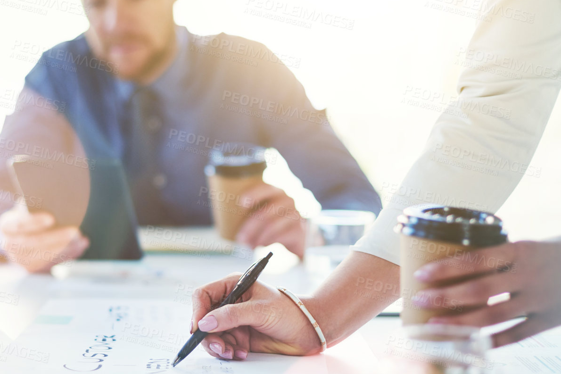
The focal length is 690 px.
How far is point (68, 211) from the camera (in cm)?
91.4
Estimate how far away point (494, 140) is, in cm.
64.2
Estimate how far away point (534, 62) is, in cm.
63.2
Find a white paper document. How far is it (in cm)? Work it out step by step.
Position in the image: (135, 350)
Edges: (17, 340), (325, 369)
Span in pixels = √((325 − 17)² + (369 − 340)²) = 309 px
Physical span ≈ 27.6 cm
Depth = focal length × physical span / span in pixels = 690 × 27.6 / 309 = 61.6 cm
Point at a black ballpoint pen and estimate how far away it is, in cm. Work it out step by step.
Position in the image: (226, 302)
Edges: (172, 365), (271, 253)
Span in pixels = √((271 − 172)² + (365 − 253)²) = 149 px
Physical span ≈ 13.6 cm
Depth = focal length × physical span / span in pixels = 690 × 13.6 / 149 = 63.0 cm
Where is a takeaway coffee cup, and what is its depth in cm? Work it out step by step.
Position in the image: (440, 245)
Edges: (401, 321), (469, 209)
Span in pixels = √((469 − 401)² + (321 − 209)²) = 131 px
Physical span ≈ 9.6 cm
Depth = focal length × physical span / span in pixels = 690 × 9.6 / 131 = 50.6 cm
